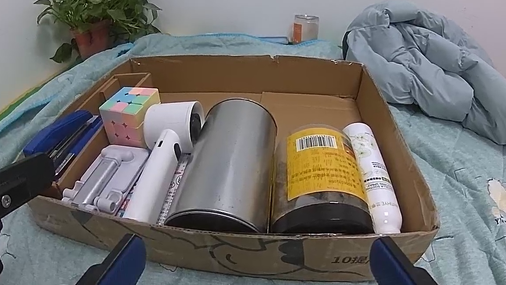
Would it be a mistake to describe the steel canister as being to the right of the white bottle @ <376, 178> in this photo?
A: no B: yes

B

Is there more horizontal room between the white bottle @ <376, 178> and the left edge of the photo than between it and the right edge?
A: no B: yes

B

